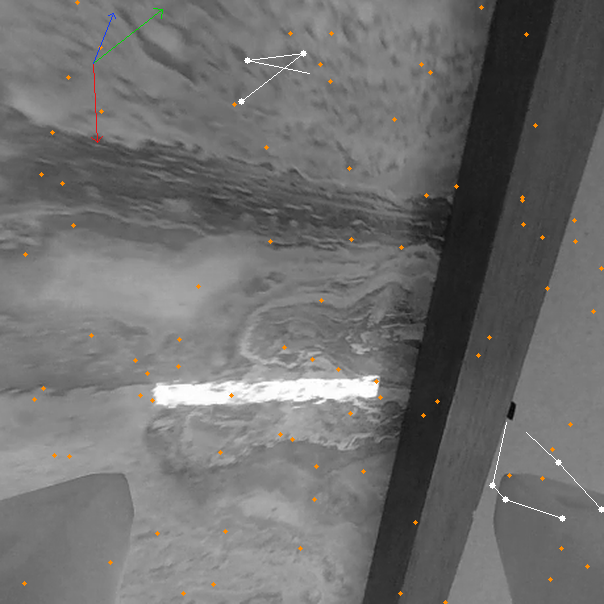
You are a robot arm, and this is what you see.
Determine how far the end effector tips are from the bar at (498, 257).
Distance is 5.6 centimeters.

